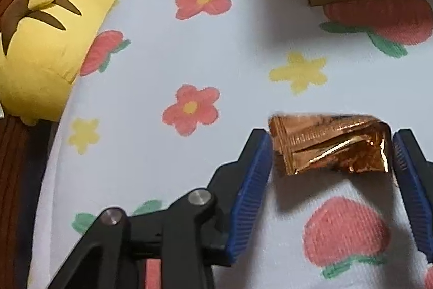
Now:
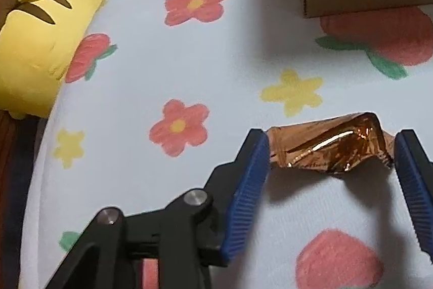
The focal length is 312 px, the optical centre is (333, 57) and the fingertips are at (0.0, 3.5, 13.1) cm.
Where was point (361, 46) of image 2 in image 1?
[363, 29]
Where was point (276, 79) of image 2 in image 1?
[283, 61]
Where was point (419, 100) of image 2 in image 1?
[420, 76]
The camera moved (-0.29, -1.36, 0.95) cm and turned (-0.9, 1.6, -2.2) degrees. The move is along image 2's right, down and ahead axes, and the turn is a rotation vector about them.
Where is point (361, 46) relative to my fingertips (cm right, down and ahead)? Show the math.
Same point in image 1: (363, 29)
Lens distortion: small
Corrected for the turn = (363, 29) rotated by (0.9, -1.6, 2.2) degrees = (355, 25)
Parallax in y = 25 - 46 = -21 px
Pixels from centre = 25 - 57 = -32 px
Depth = (focal length * move down - pixels from centre * move ahead) / parallax = (312 * (-1.36) - (-32) * 0.95) / (-21) = (-424.32 - (-30.4)) / (-21) = -393.92 / (-21) = 18.8 cm
Right of the camera = (x - centre x) * depth / focal length = (361 - 333) * 18.8 / 312 = 1.7 cm
Down from the camera = (y - centre y) * depth / focal length = (46 - 57) * 18.8 / 312 = -0.7 cm
Offset = (right, down, depth) - fingertips = (1.7, -0.7, 18.8) - (0.0, 3.5, 13.1) = (1.7, -4.2, 5.7) cm
Between the fingers? no
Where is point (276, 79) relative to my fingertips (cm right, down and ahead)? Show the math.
Same point in image 1: (283, 61)
Lens distortion: small
Corrected for the turn = (283, 61) rotated by (0.9, -1.6, 2.2) degrees = (274, 54)
Parallax in y = 54 - 79 = -25 px
Pixels from centre = 54 - 57 = -3 px
Depth = (focal length * move down - pixels from centre * move ahead) / parallax = (312 * (-1.36) - (-3) * 0.95) / (-25) = (-424.32 - (-2.85)) / (-25) = -421.47 / (-25) = 16.9 cm
Right of the camera = (x - centre x) * depth / focal length = (276 - 333) * 16.9 / 312 = -3.1 cm
Down from the camera = (y - centre y) * depth / focal length = (79 - 57) * 16.9 / 312 = 1.2 cm
Offset = (right, down, depth) - fingertips = (-3.1, 1.2, 16.9) - (0.0, 3.5, 13.1) = (-3.1, -2.3, 3.8) cm
Between the fingers? no
